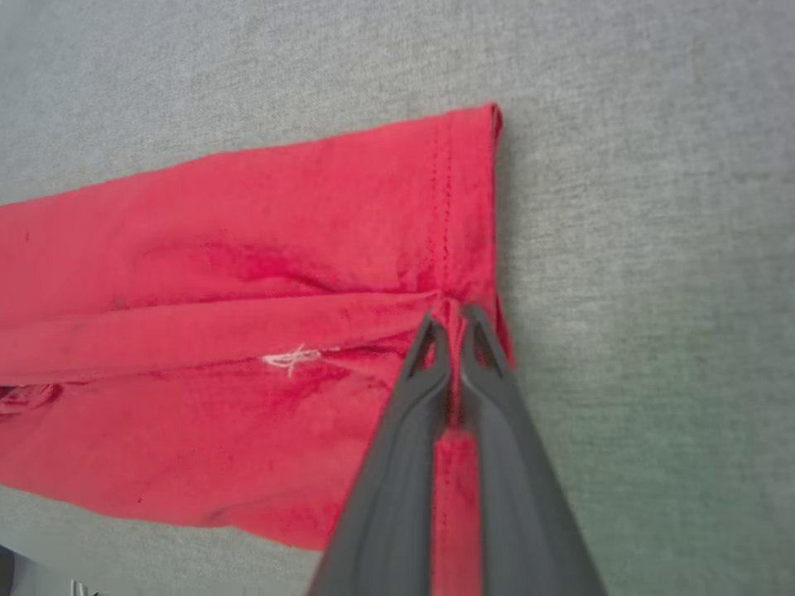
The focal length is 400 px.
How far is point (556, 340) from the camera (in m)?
0.11
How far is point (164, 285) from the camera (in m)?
0.15
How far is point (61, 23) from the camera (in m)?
0.25
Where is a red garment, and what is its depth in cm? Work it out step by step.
Location: (172, 317)
Edges: (186, 162), (253, 531)
Size in the image = √((253 − 186)² + (531 − 162)²) = 375 px
Real size ≈ 13.9 cm
Distance = focal length × real size / size in the image = 400 × 13.9 / 375 = 14.8 cm
